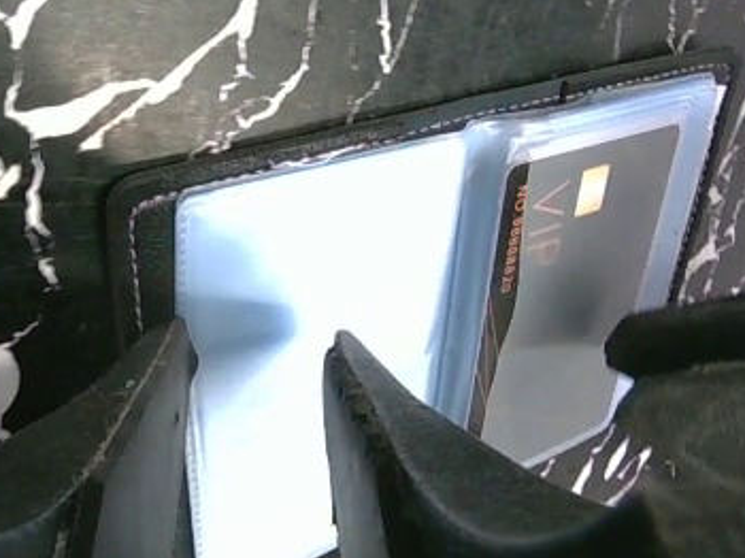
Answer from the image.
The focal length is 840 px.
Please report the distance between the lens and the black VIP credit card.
approximately 191 mm
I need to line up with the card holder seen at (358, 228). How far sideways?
right 20 mm
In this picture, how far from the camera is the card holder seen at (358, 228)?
approximately 161 mm
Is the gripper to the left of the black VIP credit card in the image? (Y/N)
Y
